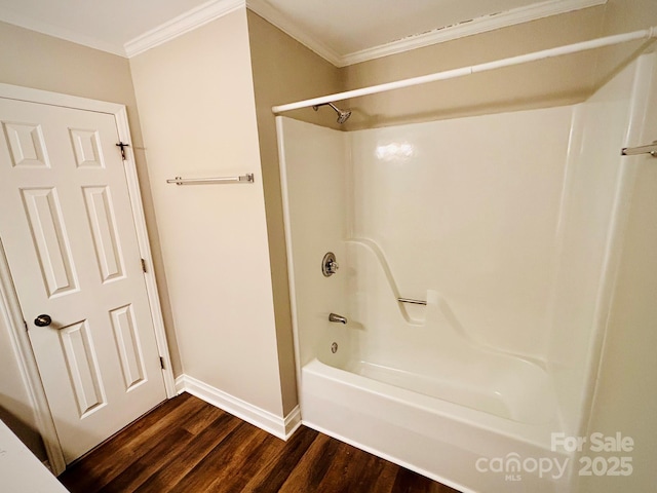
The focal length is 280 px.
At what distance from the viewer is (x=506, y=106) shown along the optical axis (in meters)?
1.64

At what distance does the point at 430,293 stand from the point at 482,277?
350 mm

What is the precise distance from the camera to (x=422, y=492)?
1383 mm

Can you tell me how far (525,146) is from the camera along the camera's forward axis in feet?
5.32

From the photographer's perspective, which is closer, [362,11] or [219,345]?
[362,11]

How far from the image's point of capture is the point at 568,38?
4.84ft

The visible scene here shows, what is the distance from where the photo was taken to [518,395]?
68.4 inches

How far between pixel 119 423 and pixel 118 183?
5.06 ft

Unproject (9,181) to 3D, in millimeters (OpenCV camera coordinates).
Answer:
(-1527, -312, 1340)

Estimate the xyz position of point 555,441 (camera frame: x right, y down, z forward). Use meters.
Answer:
(0.95, 0.81, 1.17)

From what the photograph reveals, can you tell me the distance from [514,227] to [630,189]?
0.80m

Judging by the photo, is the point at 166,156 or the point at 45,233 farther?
the point at 166,156

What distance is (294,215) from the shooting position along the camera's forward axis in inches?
64.3

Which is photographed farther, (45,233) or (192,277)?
(192,277)

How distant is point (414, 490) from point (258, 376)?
1.02 meters

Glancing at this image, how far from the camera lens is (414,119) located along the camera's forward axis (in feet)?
6.17

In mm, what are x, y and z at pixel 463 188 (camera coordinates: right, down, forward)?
(875, -376, 1812)

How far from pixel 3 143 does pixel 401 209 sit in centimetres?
219

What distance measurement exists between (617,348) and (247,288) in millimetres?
1618

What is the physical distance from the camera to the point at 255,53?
135cm

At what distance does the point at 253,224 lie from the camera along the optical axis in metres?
1.52
